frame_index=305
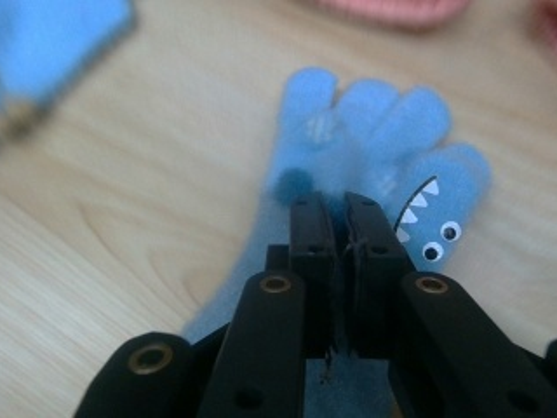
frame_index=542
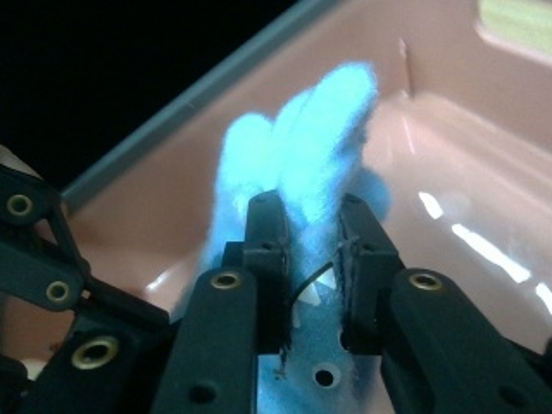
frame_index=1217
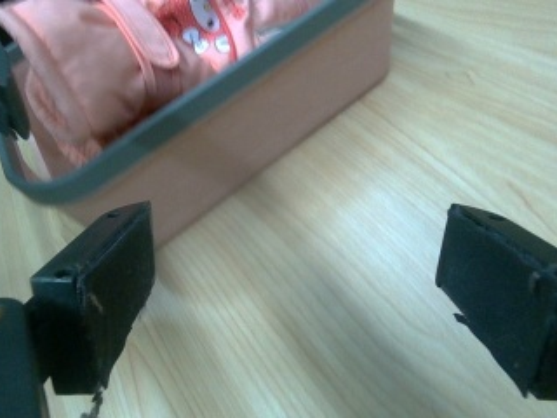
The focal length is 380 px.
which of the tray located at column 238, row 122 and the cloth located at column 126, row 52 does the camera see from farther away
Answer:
the tray
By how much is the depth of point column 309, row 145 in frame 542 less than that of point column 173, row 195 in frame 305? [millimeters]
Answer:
48 mm
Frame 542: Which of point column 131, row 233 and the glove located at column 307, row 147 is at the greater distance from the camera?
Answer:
point column 131, row 233
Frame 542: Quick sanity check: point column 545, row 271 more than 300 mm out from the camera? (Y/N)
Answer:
N
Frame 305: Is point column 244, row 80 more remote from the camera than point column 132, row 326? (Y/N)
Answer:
Y
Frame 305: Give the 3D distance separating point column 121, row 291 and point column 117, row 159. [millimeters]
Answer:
50 mm
